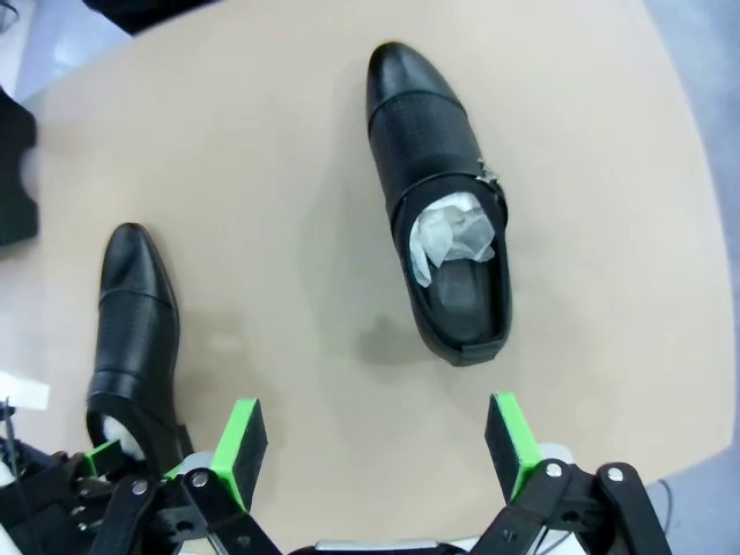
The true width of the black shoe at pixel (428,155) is 0.079 m.
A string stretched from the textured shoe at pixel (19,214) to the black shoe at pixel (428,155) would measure 0.447 m.
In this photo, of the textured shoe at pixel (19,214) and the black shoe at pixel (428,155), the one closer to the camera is the black shoe.
